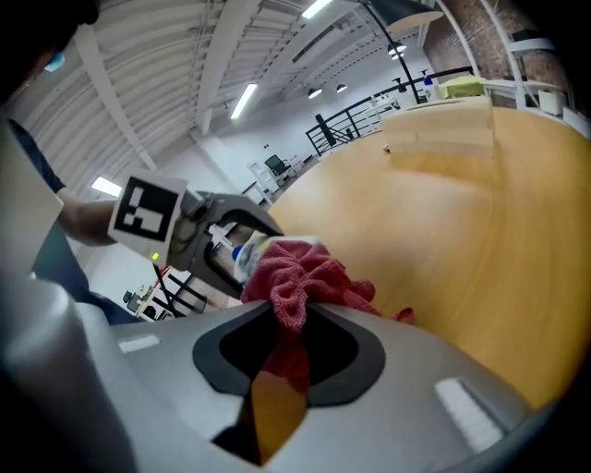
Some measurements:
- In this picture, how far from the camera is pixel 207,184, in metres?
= 3.06
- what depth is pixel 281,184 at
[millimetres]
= 4043
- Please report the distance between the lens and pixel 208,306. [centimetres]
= 168
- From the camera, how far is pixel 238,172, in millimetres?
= 3390
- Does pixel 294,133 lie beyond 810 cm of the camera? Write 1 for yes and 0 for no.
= 0
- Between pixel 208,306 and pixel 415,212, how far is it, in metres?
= 2.34
